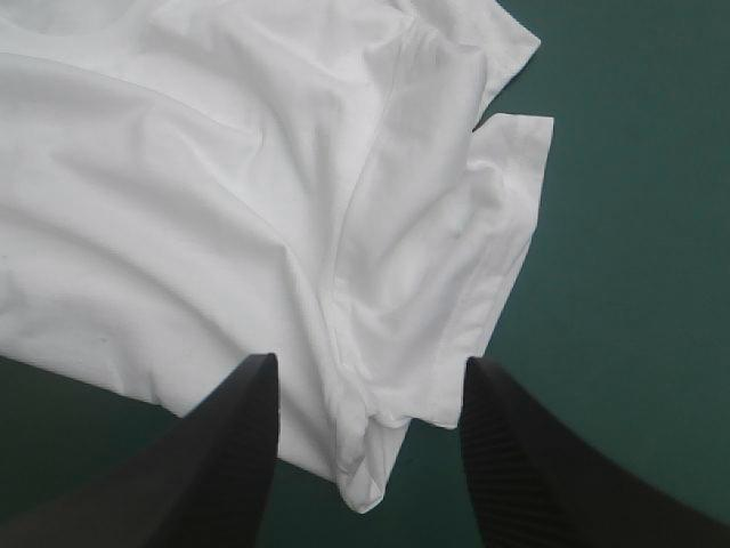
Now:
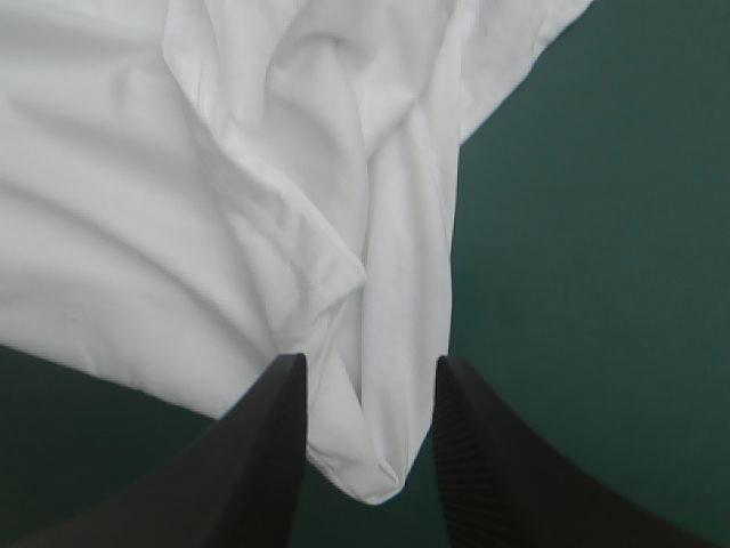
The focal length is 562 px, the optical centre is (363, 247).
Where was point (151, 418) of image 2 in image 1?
[166, 431]
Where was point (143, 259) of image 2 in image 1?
[164, 289]
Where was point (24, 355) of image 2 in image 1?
[59, 375]
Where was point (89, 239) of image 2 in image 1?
[120, 272]
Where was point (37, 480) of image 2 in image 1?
[63, 488]
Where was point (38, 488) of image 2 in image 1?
[64, 496]
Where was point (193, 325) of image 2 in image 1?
[205, 346]
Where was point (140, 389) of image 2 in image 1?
[158, 405]
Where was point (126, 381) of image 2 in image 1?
[145, 397]
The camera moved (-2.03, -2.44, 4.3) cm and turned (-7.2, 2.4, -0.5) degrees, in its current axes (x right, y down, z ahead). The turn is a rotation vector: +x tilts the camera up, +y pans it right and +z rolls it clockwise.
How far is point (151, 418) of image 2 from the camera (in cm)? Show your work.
Match in image 1: (166, 431)
Lens distortion: small
Without the rotation = (166, 431) rotated by (7.2, -2.4, 0.5) degrees = (145, 356)
Parallax in y = 356 - 418 = -62 px
Pixels from centre = 356 - 247 = 109 px
Depth = (focal length × move down - pixels from centre × move ahead) / parallax = (562 × (-2.44) - 109 × 4.3) / (-62) = (-1371.28 - 468.7) / (-62) = -1839.98 / (-62) = 29.7 cm
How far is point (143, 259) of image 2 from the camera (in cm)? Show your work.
Match in image 1: (164, 289)
Lens distortion: small
Without the rotation = (164, 289) rotated by (7.2, -2.4, 0.5) degrees = (137, 217)
Parallax in y = 217 - 259 = -42 px
Pixels from centre = 217 - 247 = -30 px
Depth = (focal length × move down - pixels from centre × move ahead) / parallax = (562 × (-2.44) - (-30) × 4.3) / (-42) = (-1371.28 - (-129)) / (-42) = -1242.28 / (-42) = 29.6 cm
